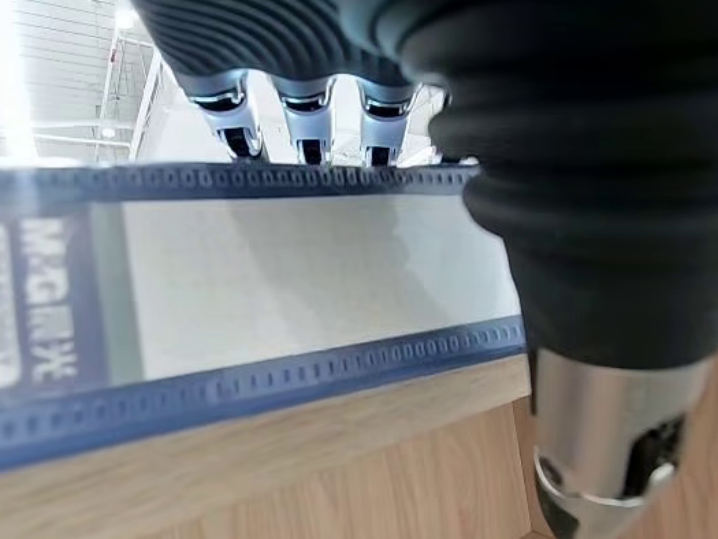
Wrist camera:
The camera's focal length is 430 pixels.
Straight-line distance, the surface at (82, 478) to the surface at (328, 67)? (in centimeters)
9 cm
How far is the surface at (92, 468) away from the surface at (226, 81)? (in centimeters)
9 cm
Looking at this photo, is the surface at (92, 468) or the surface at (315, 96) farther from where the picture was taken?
the surface at (315, 96)
